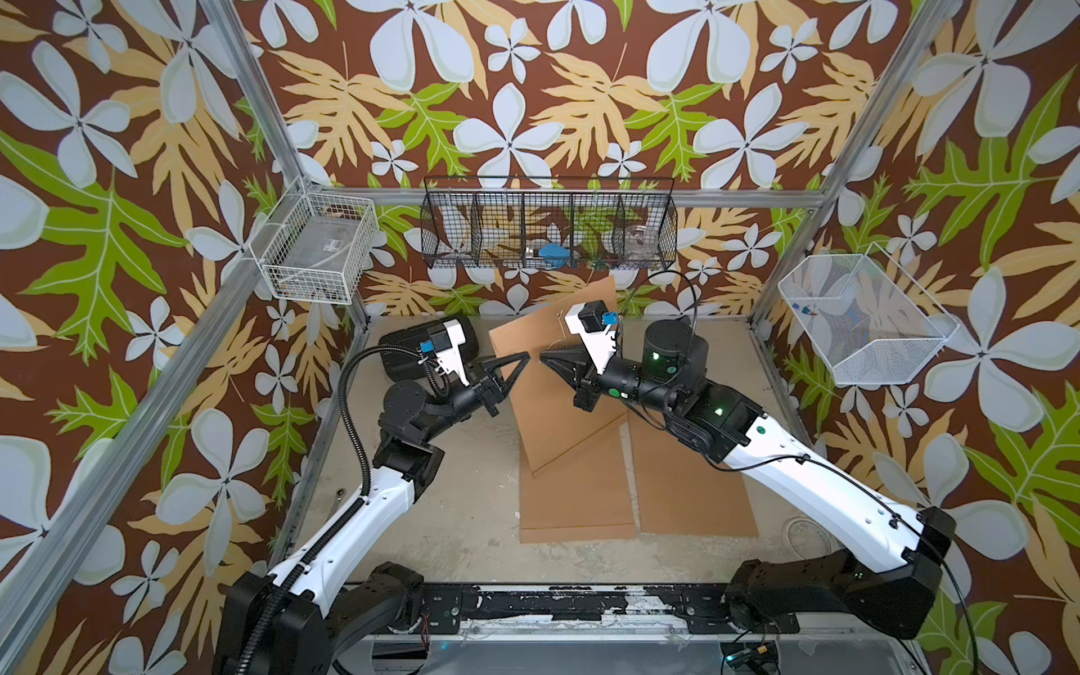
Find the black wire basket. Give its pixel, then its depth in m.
(529, 223), 0.991 m
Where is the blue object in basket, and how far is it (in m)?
(554, 255), 0.958 m
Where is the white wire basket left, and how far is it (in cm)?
(329, 241), 88.5 cm
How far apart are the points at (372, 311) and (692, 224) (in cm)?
93.5
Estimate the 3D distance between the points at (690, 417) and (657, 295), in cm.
77.7
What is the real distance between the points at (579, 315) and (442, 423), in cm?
26.2
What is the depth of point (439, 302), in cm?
123.7
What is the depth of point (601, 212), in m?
0.96
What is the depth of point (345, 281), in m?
0.79
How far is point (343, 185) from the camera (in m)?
0.95
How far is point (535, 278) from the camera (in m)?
1.16
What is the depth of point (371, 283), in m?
1.16
